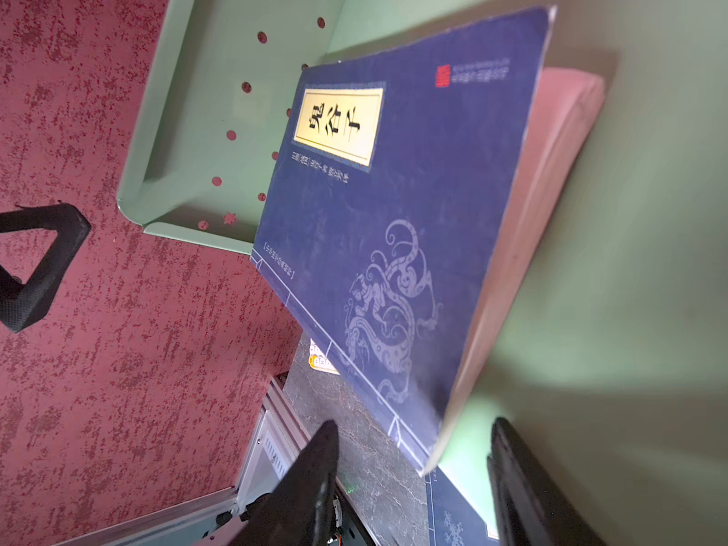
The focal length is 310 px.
Does the hand's line of travel pass the book near (413,192) at a distance of 0.039 metres or less?
(A) Yes (B) No
(B)

Say the move that gets the fingers lined up with the yellow title label near (337,123).
(A) right 0.040 metres; up 0.079 metres (B) left 0.040 metres; up 0.079 metres (C) left 0.040 metres; down 0.079 metres (D) right 0.040 metres; down 0.079 metres
(B)

How far must I push the gripper forward so the fingertips line up with the book near (413,192)?
(A) 0.099 metres (B) 0.186 metres (C) 0.052 metres
(C)

Along the approach vector, what's the offset from the TCP to the yellow title label near (337,123)?
(A) 0.249 metres (B) 0.116 metres
(B)

